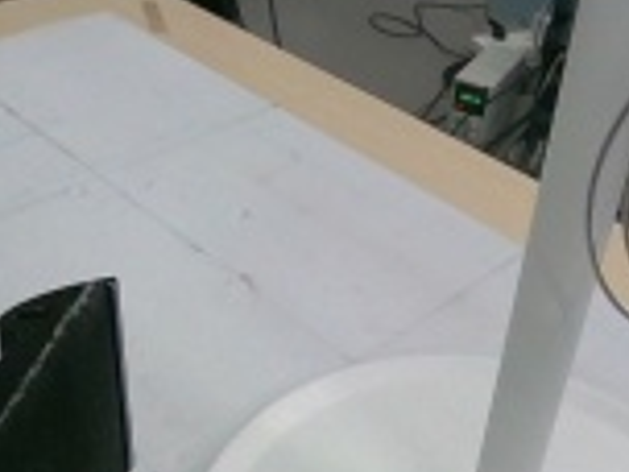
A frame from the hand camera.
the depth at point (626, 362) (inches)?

15.4 inches from the camera.

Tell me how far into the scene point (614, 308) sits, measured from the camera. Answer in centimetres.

About 42.2 centimetres.

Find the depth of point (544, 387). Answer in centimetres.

23.8 centimetres or so.

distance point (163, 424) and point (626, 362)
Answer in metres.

roughly 0.203 metres

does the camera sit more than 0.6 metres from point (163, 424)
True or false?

False.

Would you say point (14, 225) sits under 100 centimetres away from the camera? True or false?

True.

